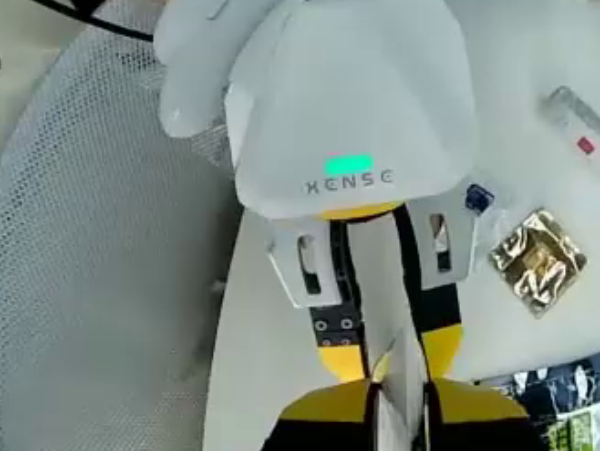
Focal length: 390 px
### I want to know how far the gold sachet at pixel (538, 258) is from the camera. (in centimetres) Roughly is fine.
Approximately 25 centimetres

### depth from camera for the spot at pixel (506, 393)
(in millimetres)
Approximately 226 millimetres

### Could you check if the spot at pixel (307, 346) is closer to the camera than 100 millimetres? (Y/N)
N

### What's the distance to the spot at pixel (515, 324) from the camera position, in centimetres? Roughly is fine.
Approximately 24 centimetres

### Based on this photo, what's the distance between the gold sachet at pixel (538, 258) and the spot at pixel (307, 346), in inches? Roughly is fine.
Approximately 7 inches

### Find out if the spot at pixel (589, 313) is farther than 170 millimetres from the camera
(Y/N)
Y

